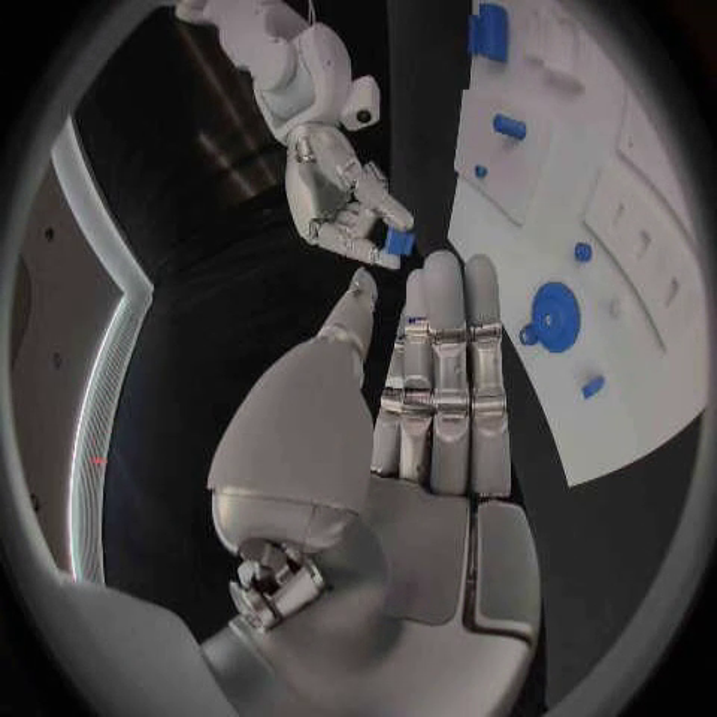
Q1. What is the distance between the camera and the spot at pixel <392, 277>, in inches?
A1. Approximately 29 in.

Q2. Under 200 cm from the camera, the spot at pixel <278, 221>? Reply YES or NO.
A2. YES.

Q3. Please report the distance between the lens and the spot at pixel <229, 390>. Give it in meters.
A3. The camera is 0.59 m from the spot at pixel <229, 390>.

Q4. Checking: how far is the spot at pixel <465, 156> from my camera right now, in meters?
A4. I'd estimate 0.21 m.

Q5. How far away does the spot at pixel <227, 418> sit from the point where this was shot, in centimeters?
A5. Roughly 55 cm.

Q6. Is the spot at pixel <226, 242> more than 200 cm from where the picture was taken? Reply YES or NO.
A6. NO.

